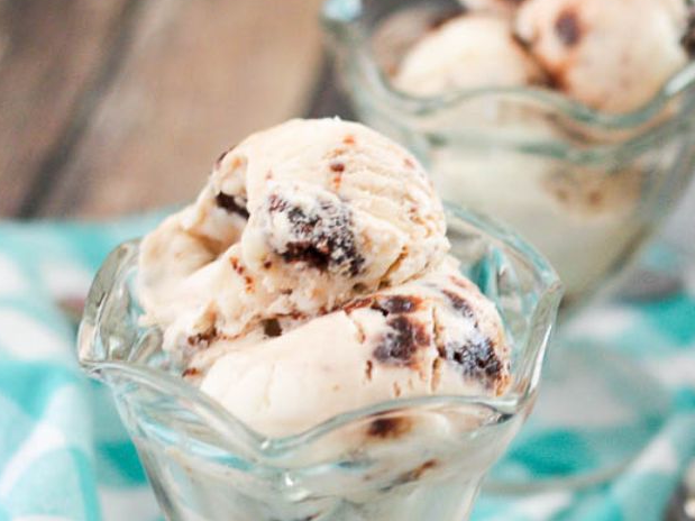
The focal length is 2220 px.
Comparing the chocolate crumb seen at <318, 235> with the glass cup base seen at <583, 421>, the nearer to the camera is the chocolate crumb.
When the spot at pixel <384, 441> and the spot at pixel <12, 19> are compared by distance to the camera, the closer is the spot at pixel <384, 441>.
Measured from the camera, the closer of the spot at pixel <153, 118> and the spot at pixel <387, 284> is the spot at pixel <387, 284>.
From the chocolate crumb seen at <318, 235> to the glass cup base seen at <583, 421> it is 16.3 centimetres.
